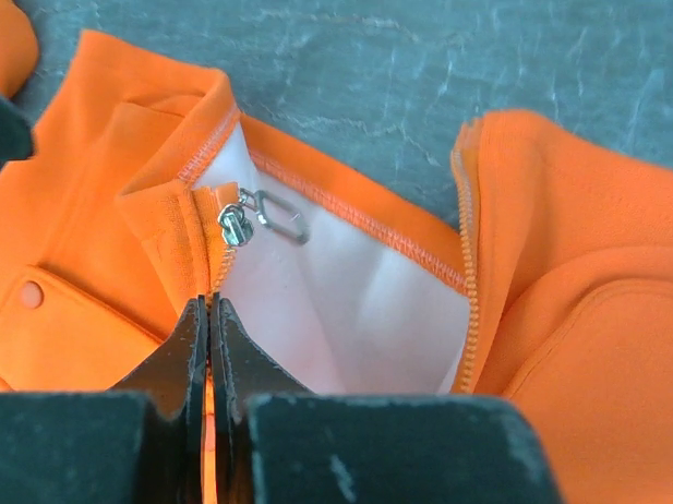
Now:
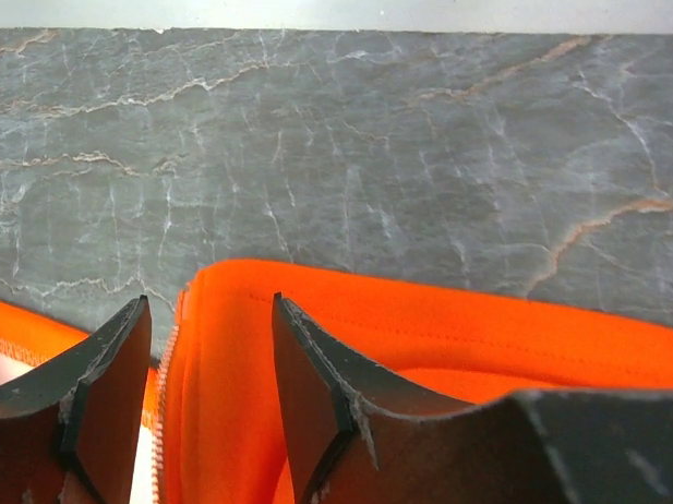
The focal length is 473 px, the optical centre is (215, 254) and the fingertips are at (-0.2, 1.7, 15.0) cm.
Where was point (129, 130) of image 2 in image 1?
[425, 5]
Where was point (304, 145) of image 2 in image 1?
[609, 44]
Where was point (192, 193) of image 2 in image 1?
[476, 68]
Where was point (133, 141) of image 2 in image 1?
[427, 15]
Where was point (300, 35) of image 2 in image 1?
out of view
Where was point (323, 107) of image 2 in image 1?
[642, 12]
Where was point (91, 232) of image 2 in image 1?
[363, 83]
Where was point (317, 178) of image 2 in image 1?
[615, 74]
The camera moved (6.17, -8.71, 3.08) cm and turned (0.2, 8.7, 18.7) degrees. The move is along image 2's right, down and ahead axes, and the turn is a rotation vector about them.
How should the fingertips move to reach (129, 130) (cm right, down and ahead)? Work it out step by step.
Match in image 1: (425, 5)
Lens distortion: small
Without the rotation = (425, 5) rotated by (-0.2, -8.7, -18.7) degrees = (260, -24)
Parallax in y = -24 - 130 = -154 px
Pixels from centre = -24 - 254 = -278 px
Depth = (focal length × move down - pixels from centre × move ahead) / parallax = (473 × (-8.71) - (-278) × 3.08) / (-154) = (-4119.83 - (-856.24)) / (-154) = -3263.59 / (-154) = 21.2 cm
Right of the camera = (x - centre x) × depth / focal length = (129 - 215) × 21.2 / 473 = -3.9 cm
Down from the camera = (y - centre y) × depth / focal length = (130 - 254) × 21.2 / 473 = -5.6 cm
Offset = (right, down, depth) - fingertips = (-3.9, -5.6, 21.2) - (-0.2, 1.7, 15.0) = (-3.7, -7.3, 6.2) cm
Between the fingers? no
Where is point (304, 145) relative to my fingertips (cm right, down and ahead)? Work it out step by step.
Match in image 1: (609, 44)
Lens distortion: small
Without the rotation = (609, 44) rotated by (-0.2, -8.7, -18.7) degrees = (425, -28)
Parallax in y = -28 - 145 = -173 px
Pixels from centre = -28 - 254 = -282 px
Depth = (focal length × move down - pixels from centre × move ahead) / parallax = (473 × (-8.71) - (-282) × 3.08) / (-173) = (-4119.83 - (-868.56)) / (-173) = -3251.27 / (-173) = 18.8 cm
Right of the camera = (x - centre x) × depth / focal length = (304 - 215) × 18.8 / 473 = 3.5 cm
Down from the camera = (y - centre y) × depth / focal length = (145 - 254) × 18.8 / 473 = -4.3 cm
Offset = (right, down, depth) - fingertips = (3.5, -4.3, 18.8) - (-0.2, 1.7, 15.0) = (3.7, -6.0, 3.8) cm
Between the fingers? no
